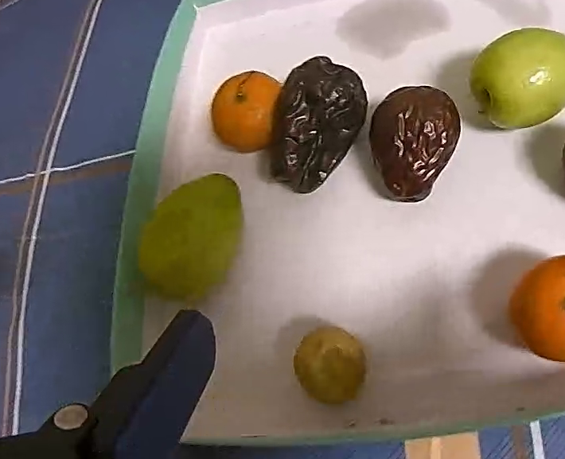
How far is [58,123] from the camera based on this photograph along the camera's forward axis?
0.291 m

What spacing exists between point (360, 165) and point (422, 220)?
0.037 meters

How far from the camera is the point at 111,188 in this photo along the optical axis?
250 millimetres

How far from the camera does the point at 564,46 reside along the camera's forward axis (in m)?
0.157

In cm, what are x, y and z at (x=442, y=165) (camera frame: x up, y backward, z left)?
(2.4, -17.4, -5.9)

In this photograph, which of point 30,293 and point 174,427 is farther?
point 30,293

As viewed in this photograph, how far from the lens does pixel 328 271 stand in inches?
7.44

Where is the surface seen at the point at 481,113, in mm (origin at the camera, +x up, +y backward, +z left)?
(50, -194, -85)

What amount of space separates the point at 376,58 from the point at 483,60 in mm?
67

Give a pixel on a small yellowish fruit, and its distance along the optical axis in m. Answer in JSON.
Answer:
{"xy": [330, 364], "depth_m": 0.155}

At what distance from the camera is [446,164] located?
0.177 m

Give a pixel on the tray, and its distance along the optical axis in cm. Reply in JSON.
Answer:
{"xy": [154, 144], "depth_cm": 22.2}

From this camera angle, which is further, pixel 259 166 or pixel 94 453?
pixel 259 166

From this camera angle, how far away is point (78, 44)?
0.322 meters

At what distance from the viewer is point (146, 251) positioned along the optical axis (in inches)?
7.15

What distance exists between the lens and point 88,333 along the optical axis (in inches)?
8.59

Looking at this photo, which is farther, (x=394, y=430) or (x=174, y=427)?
(x=394, y=430)

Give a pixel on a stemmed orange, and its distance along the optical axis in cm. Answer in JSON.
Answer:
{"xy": [553, 300], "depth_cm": 12.9}

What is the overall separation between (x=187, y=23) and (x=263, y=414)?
8.02 inches
